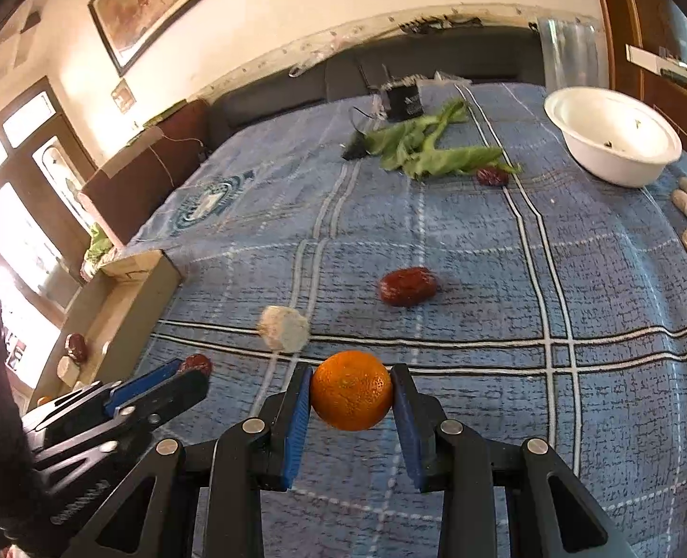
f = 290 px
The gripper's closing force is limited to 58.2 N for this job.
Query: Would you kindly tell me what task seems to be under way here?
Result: Picking up a piece of fruit
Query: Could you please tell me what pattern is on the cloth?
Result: Plaid, with light and dark lines
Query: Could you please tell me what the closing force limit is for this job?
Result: The closing force limit is 58.2 N.
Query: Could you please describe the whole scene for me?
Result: A black two-fingered gripper is closed around a small orange fruit above a surface covered with a blue plaid cloth. Several reddish-brown date-like items, a pale round piece, some green leaves and a white bowl rest on the cloth, with a shallow open box at the left. In the background there are dark seats, a framed picture on the wall and a door with bright glass panes.
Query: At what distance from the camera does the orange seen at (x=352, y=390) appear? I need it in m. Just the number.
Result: 0.102
